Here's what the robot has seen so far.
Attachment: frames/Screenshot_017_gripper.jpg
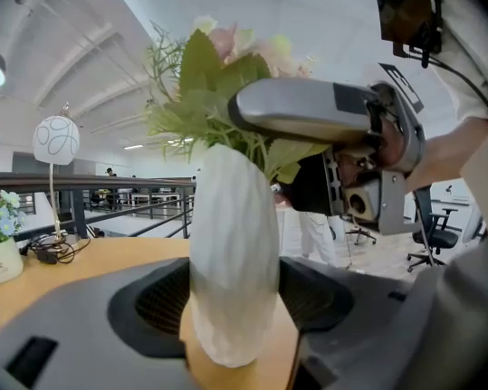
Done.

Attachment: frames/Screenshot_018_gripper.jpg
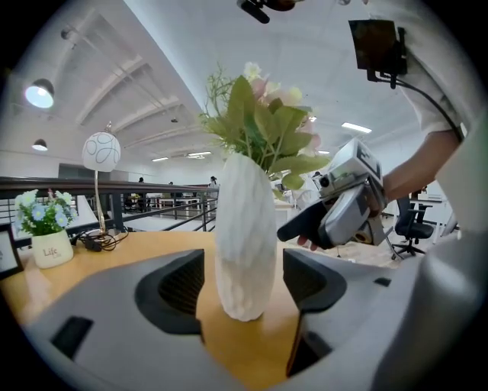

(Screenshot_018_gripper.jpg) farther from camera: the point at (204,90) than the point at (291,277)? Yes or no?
yes
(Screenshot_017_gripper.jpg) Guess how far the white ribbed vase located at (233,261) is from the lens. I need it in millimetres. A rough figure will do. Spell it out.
sixty-six millimetres
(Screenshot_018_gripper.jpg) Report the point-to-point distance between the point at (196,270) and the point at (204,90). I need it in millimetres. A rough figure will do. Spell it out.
two thousand two hundred forty-seven millimetres
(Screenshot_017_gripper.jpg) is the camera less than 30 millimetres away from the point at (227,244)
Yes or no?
no
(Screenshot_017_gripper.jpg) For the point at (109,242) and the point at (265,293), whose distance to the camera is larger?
the point at (109,242)
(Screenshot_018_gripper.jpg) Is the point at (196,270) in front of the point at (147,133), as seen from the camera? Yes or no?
yes
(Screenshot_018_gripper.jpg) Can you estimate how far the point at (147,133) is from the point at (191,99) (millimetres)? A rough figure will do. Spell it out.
four thousand ninety-six millimetres
